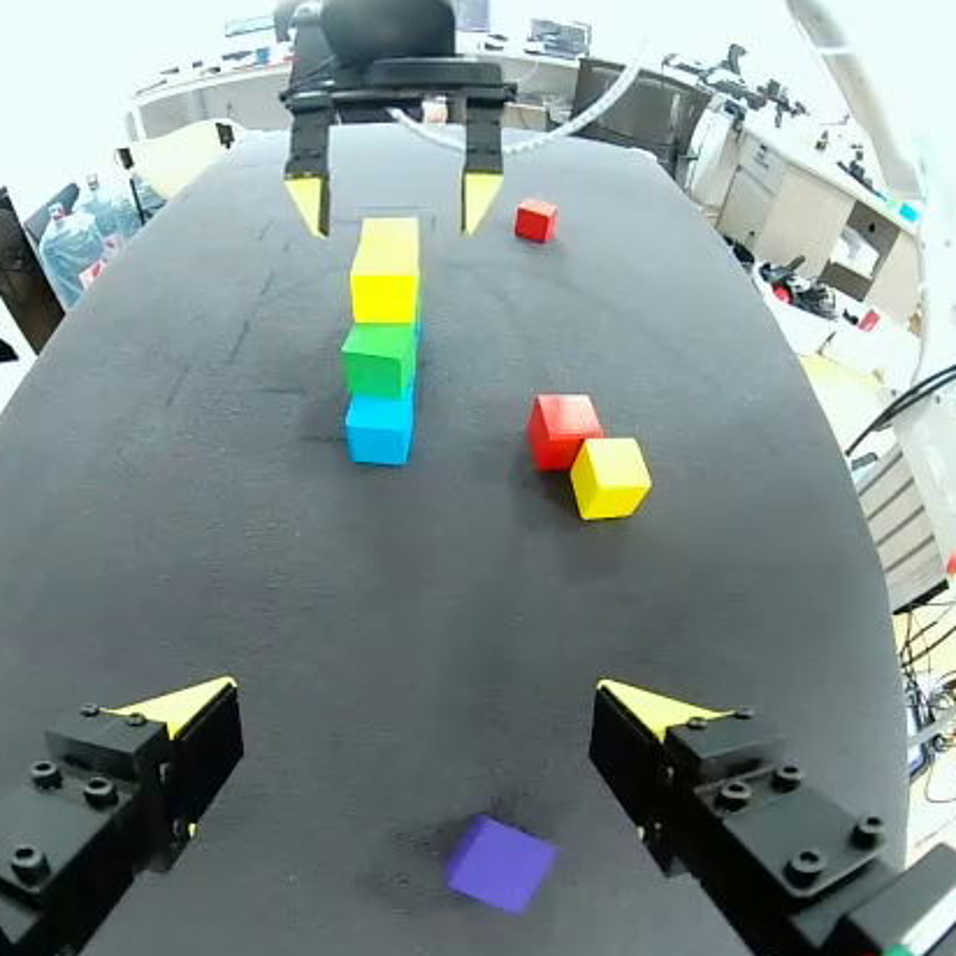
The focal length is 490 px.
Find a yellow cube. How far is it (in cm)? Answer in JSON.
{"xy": [611, 476], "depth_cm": 22.2}
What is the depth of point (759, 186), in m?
1.25
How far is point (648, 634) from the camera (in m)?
0.21
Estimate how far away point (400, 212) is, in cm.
42.0
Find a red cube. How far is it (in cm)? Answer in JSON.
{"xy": [565, 418], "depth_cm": 24.1}
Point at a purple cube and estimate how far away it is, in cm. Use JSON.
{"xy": [497, 864], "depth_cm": 13.9}
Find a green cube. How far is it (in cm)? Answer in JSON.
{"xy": [379, 353], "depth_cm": 22.3}
